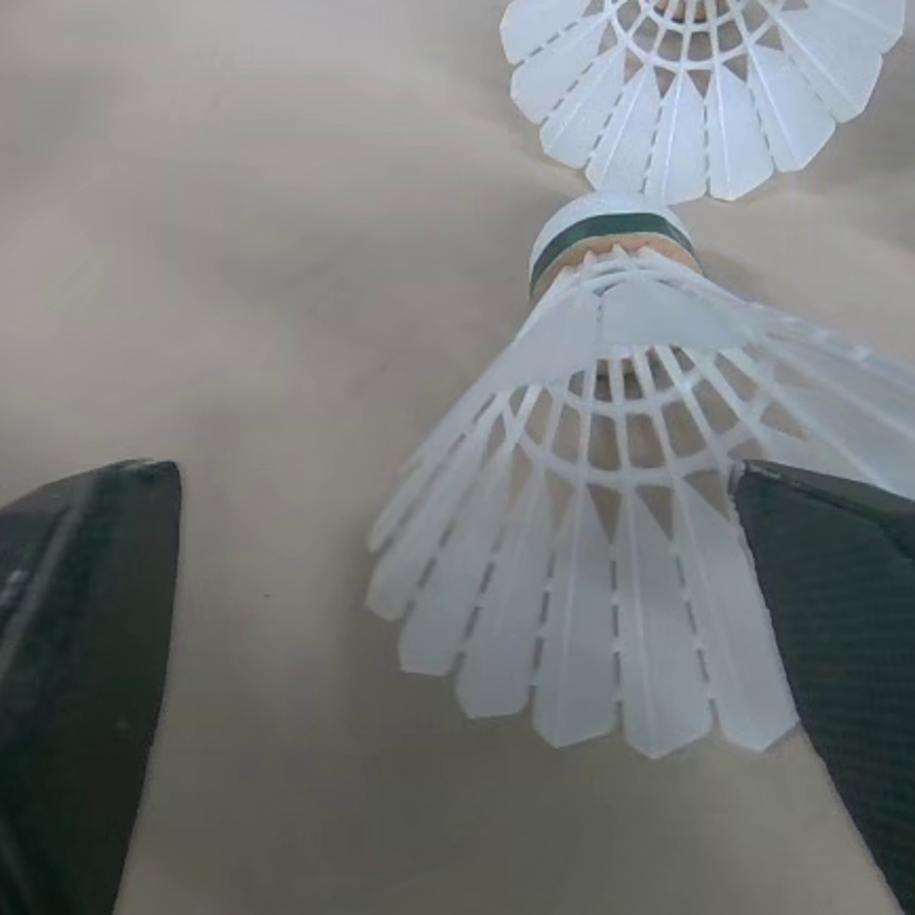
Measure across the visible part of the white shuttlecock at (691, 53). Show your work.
Real size ≈ 7.3 cm
Opposite edges: (507, 53), (882, 53)
Size in pixels = 882 − 507 = 375 px
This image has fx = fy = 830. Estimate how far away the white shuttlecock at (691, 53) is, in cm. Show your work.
Distance = focal length × real size / size in pixels = 830 × 7.3 / 375 = 16.2 cm
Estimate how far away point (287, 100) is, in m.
0.189
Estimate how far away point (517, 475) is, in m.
0.127
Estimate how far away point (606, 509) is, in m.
0.120
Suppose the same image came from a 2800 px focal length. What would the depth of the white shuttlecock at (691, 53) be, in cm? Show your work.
Distance = focal length × real size / size in pixels = 2800 × 7.3 / 375 = 54.5 cm
